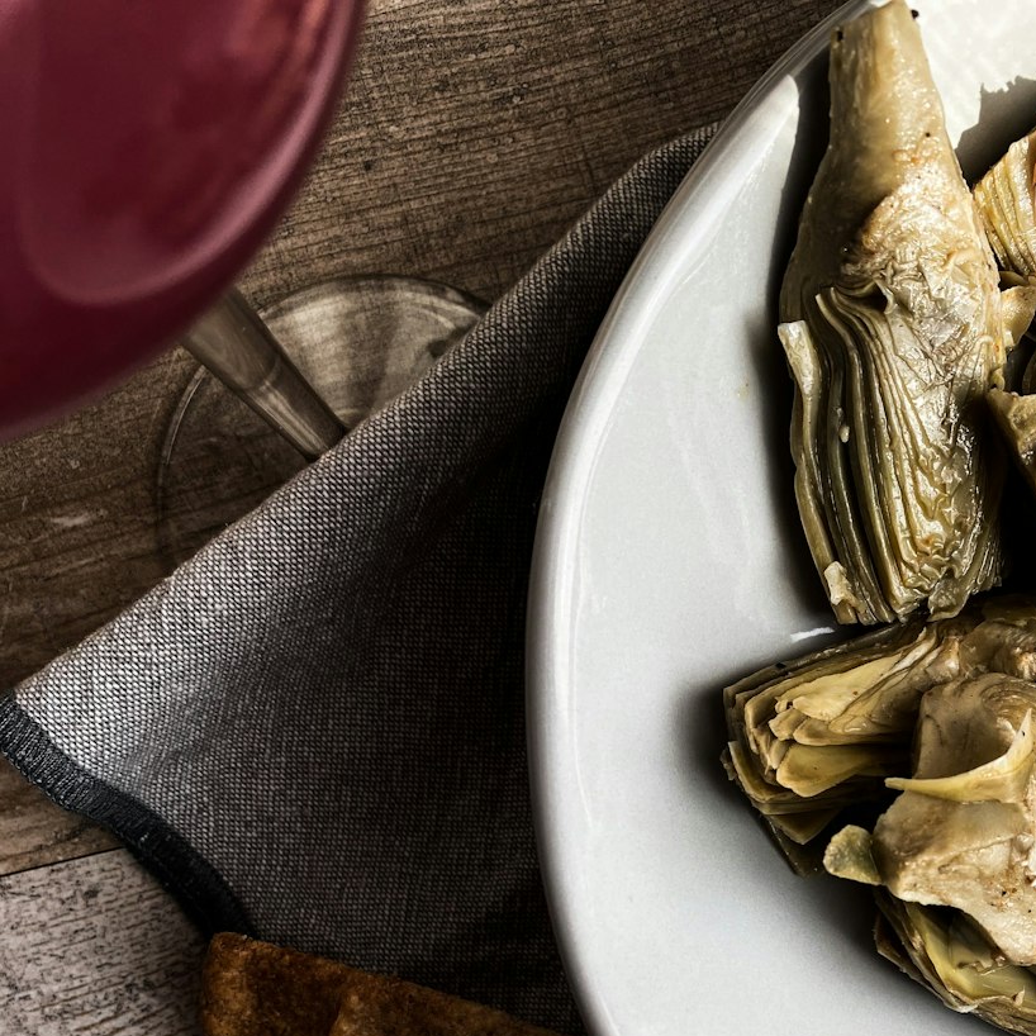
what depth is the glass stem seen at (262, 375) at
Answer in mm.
The depth is 429 mm.
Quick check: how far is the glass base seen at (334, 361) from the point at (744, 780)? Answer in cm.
Estimated: 16.6 cm.
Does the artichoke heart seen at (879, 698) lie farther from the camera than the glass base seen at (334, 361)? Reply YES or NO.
NO
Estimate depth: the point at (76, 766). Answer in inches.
It's about 18.3 in away.
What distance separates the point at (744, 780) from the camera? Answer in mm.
Maybe 386 mm.
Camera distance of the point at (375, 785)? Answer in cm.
48.4 cm, roughly.
